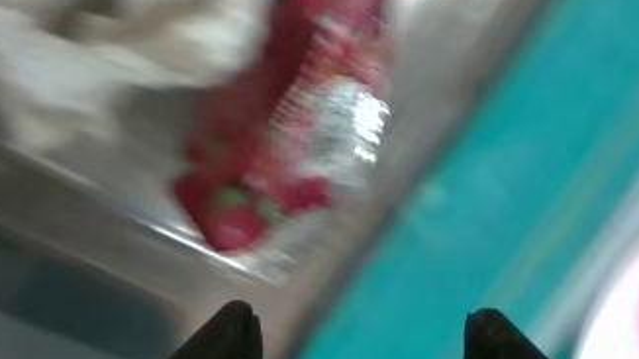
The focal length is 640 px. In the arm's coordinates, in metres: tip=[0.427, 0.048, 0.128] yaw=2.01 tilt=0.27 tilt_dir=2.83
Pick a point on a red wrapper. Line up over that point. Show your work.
Red wrapper: pixel (291, 114)
Spot straight below the gripper: (291, 110)
Error right in the picture ≈ -0.003 m
Error up in the picture ≈ 0.010 m
Picture right, in the arm's axes = (cos(yaw), sin(yaw)) = (cos(2.01), sin(2.01)) = (-0.425, 0.905)
Picture up, in the arm's axes = (-sin(yaw), cos(yaw)) = (-0.905, -0.425)
Move = error right * picture right + error up * picture up = -0.003 * (-0.425, 0.905) + 0.010 * (-0.905, -0.425) = (-0.008, -0.007) m
New position = tip + move = (0.427, 0.048) + (-0.008, -0.007) = (0.419, 0.041) m
Length of the move = sqrt((-0.008)^2 + (-0.007)^2) = 0.011 m
Lined up before the move (within 0.02 m)? 0.011 < 0.02, so yes
